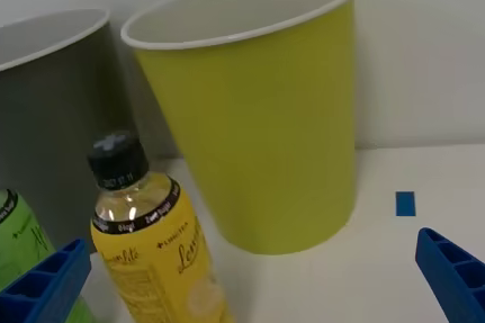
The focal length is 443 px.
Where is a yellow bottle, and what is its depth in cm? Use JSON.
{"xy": [166, 275], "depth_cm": 26.1}
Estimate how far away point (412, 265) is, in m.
0.39
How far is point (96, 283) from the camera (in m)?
0.45
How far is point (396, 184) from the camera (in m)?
0.49
